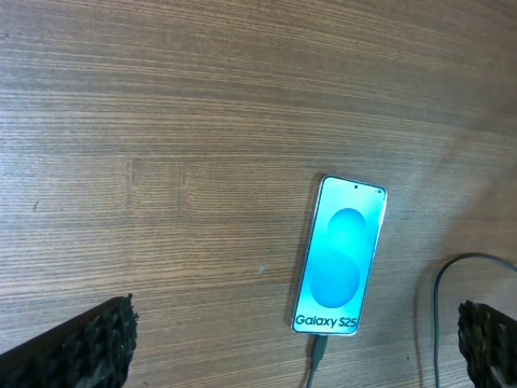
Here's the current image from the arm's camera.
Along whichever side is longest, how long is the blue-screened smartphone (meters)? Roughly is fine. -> approximately 0.14 meters
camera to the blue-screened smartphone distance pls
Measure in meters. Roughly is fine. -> approximately 0.32 meters
